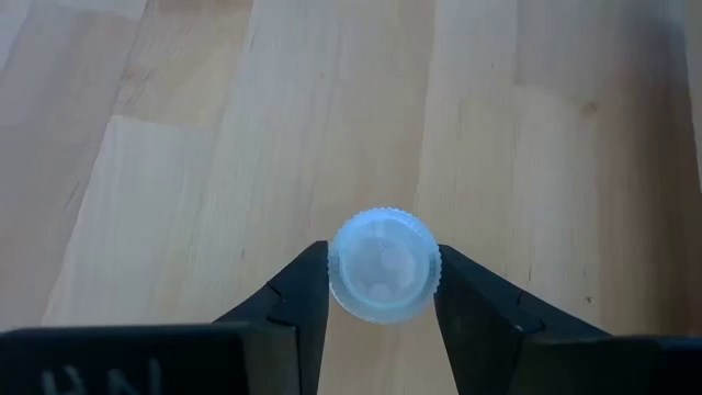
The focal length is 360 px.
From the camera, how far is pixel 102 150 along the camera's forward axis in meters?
0.152

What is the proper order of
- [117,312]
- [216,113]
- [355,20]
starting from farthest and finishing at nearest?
1. [355,20]
2. [216,113]
3. [117,312]

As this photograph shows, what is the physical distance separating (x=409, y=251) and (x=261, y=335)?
0.200ft

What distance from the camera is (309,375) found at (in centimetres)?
7.0

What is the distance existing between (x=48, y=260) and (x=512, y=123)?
0.217 m

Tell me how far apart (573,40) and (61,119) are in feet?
0.853

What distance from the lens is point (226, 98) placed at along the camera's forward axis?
0.164 metres

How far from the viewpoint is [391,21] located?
0.185 m

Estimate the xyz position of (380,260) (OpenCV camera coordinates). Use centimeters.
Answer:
(0.7, 1.7, 9.8)

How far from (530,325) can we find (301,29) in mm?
169

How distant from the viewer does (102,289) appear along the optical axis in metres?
0.140

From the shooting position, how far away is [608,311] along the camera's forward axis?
0.166 meters

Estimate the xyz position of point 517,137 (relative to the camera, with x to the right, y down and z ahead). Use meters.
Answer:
(0.083, -0.032, 0.180)

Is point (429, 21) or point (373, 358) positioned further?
point (429, 21)

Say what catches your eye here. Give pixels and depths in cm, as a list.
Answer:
- pale ribbed cap [384,267]: 9.8 cm

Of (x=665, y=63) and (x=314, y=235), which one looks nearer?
(x=314, y=235)

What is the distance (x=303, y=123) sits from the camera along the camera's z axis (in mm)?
166

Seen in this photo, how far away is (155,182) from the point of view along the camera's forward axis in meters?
0.152
